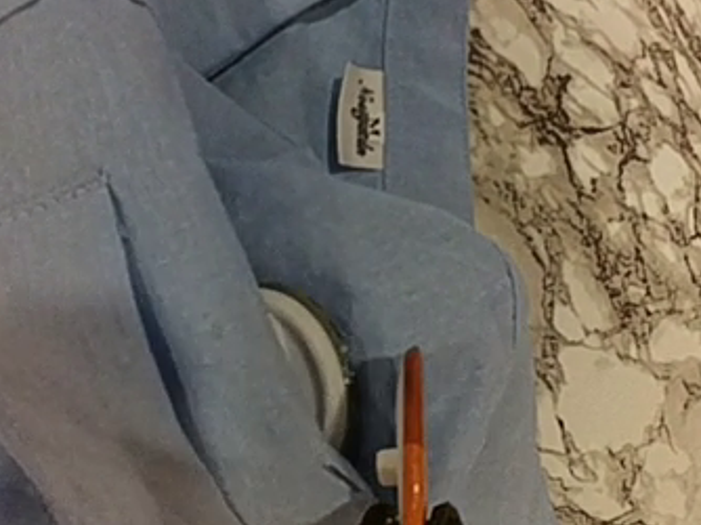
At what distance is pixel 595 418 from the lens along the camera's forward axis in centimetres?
26.2

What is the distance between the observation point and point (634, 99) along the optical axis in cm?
27.2

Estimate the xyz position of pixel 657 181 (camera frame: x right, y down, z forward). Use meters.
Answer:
(0.126, -0.031, 0.274)

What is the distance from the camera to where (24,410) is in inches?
4.82

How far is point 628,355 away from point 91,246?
8.61 inches

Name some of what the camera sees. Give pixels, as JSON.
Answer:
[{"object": "thin orange strip", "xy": [410, 431]}, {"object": "brooch", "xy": [301, 349]}]

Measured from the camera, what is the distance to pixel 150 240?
4.60 inches

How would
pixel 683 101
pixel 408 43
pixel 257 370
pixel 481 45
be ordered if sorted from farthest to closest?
1. pixel 683 101
2. pixel 481 45
3. pixel 408 43
4. pixel 257 370

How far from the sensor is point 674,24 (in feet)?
0.922

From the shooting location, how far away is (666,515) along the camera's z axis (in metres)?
0.275

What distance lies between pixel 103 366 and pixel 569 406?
19.1cm

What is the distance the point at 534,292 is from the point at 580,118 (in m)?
0.070

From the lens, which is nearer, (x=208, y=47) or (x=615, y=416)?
(x=208, y=47)

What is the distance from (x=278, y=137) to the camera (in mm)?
214

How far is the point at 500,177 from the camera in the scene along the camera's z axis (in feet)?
0.821

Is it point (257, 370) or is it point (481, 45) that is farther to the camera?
point (481, 45)

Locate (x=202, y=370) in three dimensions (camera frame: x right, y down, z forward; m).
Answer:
(-0.024, 0.018, 0.115)

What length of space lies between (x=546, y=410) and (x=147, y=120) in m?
0.190
